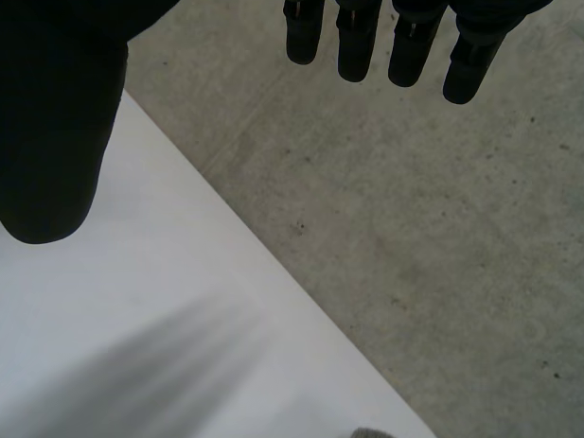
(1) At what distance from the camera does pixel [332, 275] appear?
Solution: Estimated at 0.659 m.
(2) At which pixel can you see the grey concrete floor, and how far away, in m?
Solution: [441, 236], 0.596 m
